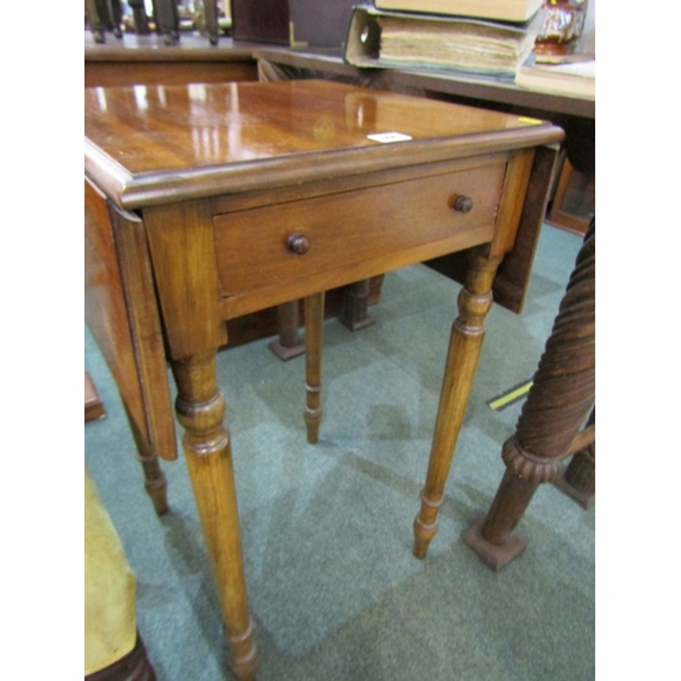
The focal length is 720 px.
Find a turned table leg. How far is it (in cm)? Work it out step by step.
Position in the image: (546, 417)
Edge pixels: (492, 567), (593, 226)
Size in the image = √((593 − 492)² + (567 − 226)²) = 356 px
Real size ≈ 48.2 cm
Depth = focal length × real size / size in the image = 720 × 48.2 / 356 = 97.5 cm
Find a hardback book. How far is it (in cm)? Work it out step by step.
Position in the image: (436, 42)
Edge pixels: (347, 37), (531, 48)
Size in the image = √((531 − 347)² + (48 − 37)²) = 184 px
Real size ≈ 24.3 cm
Depth = focal length × real size / size in the image = 720 × 24.3 / 184 = 95.1 cm
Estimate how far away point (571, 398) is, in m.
0.936
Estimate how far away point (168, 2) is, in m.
1.285
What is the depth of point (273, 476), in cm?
125.2
